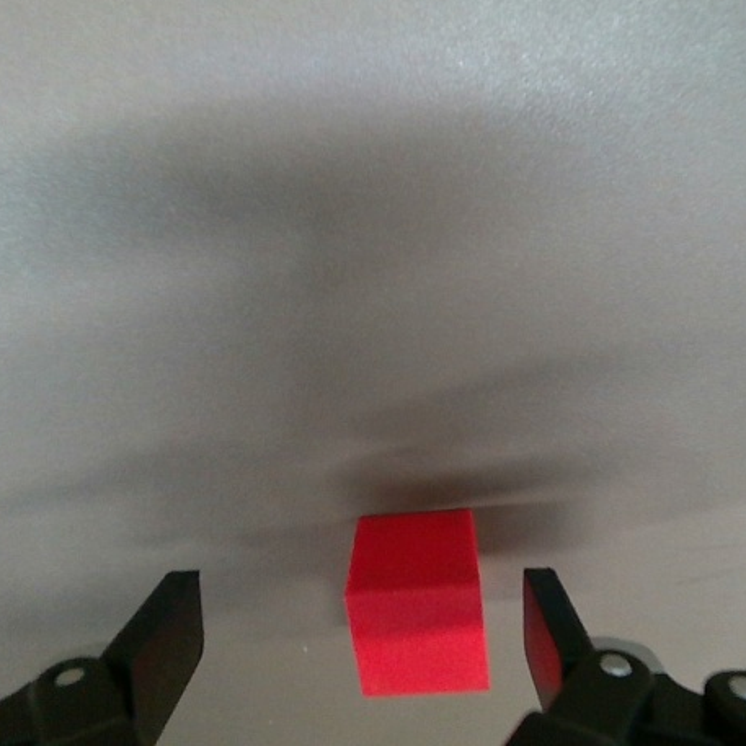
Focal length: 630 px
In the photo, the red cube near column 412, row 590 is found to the right of the gripper.
